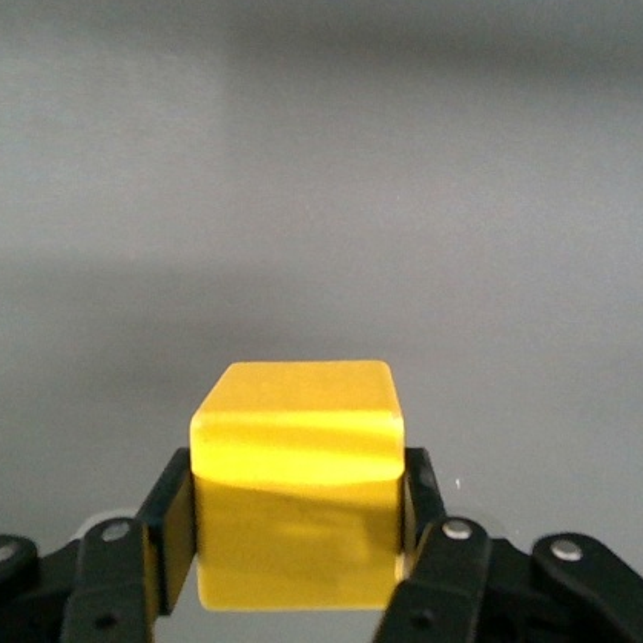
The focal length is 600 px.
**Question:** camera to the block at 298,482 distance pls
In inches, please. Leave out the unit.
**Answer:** 5.3

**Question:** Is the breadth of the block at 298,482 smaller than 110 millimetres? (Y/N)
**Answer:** Y

